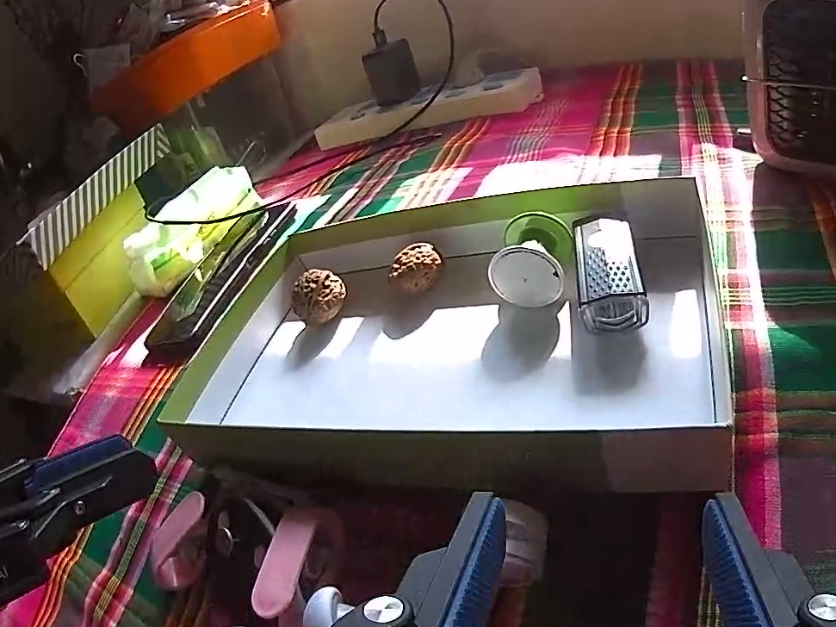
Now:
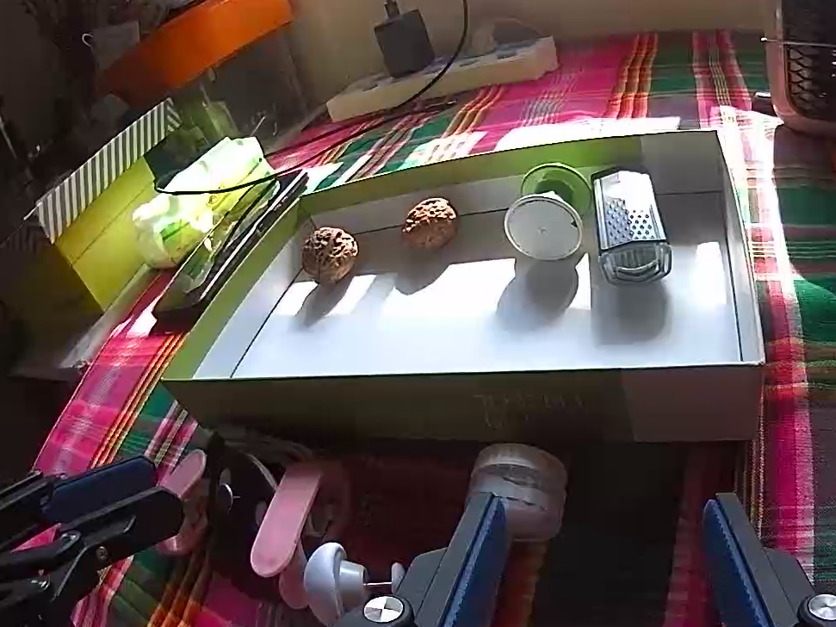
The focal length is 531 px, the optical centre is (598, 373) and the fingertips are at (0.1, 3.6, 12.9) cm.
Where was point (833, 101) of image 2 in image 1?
[812, 141]
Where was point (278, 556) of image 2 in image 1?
[278, 598]
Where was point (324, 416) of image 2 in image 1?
[315, 461]
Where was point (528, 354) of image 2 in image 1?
[510, 403]
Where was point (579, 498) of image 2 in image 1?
[558, 548]
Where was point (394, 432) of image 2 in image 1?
[384, 480]
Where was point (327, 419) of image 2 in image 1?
[319, 464]
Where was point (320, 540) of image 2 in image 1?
[317, 583]
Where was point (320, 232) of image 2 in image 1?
[309, 274]
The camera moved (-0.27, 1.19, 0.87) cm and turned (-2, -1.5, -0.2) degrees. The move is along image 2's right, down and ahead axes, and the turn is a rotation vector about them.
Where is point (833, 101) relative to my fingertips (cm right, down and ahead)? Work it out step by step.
Match in image 1: (812, 141)
Lens distortion: too large to triangulate
Estimated depth: about 25.2 cm
Right of the camera: about 13.4 cm
Down from the camera: about -15.5 cm
From the fingertips = (right, down, depth) - fingertips = (13.4, -15.5, 25.2) - (0.1, 3.6, 12.9) = (13.3, -19.1, 12.3) cm
Between the fingers? no
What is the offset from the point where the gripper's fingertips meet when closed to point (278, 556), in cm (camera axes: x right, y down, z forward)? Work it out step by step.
Match in image 1: (278, 598)
Lens distortion: too large to triangulate
Estimated depth: about 12.9 cm
Right of the camera: about -9.5 cm
Down from the camera: about 5.4 cm
From the fingertips = (right, down, depth) - fingertips = (-9.5, 5.4, 12.9) - (0.1, 3.6, 12.9) = (-9.6, 1.8, 0.0) cm
Between the fingers? no
